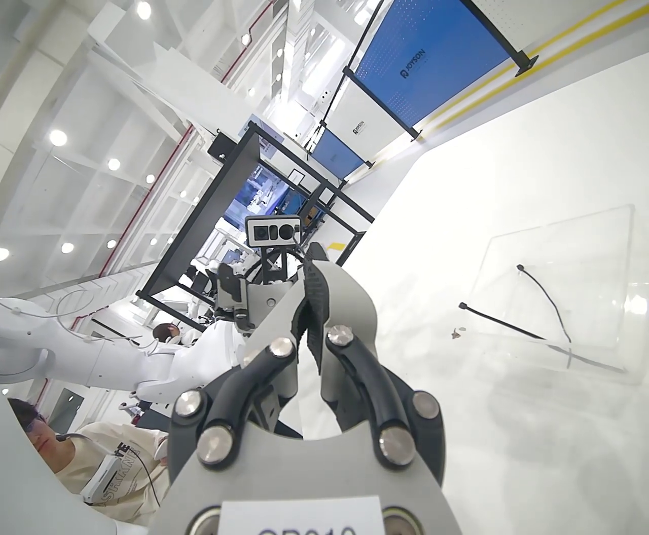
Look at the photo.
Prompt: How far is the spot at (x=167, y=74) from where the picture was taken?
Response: 288.4cm

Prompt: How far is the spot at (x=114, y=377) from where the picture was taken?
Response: 42.8cm

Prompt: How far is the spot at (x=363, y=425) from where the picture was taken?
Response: 6.1cm

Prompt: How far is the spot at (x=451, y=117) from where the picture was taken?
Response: 184.0cm

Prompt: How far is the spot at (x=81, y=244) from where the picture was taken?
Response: 392.5cm

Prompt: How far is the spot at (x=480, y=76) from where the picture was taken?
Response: 145.6cm

